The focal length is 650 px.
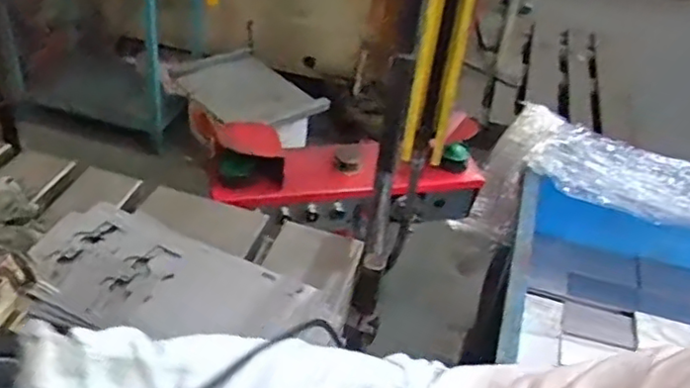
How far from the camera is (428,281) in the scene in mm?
1954

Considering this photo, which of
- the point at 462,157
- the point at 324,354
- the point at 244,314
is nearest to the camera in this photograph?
the point at 324,354

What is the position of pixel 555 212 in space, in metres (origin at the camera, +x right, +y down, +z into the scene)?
(0.561, 0.049, 1.734)

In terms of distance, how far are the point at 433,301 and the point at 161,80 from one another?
138.3 centimetres

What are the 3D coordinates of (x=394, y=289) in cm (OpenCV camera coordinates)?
(15.5, 29.6, 201.6)

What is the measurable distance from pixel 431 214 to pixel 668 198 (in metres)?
0.644

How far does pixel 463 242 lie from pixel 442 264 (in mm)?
151

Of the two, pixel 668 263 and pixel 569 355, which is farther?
pixel 668 263

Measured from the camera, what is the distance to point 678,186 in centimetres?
162.8

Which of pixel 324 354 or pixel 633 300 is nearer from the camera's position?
pixel 324 354

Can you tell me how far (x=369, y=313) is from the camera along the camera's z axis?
847mm

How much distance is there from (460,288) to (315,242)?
47.23 inches

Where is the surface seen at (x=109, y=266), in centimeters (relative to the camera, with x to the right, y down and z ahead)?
(-24.3, 7.5, 67.0)

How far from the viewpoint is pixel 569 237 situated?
5.917 feet

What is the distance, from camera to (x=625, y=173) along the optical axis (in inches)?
65.31

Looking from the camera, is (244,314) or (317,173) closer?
(244,314)

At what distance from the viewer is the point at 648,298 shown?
5.560ft

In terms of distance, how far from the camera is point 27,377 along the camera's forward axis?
1.045 ft

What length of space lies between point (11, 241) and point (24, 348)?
45.8cm

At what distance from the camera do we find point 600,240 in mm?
1793

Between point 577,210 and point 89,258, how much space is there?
1.360 metres

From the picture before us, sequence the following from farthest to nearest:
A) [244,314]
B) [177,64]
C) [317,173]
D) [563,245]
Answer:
[177,64] > [563,245] > [317,173] > [244,314]

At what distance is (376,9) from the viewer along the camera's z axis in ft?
8.912
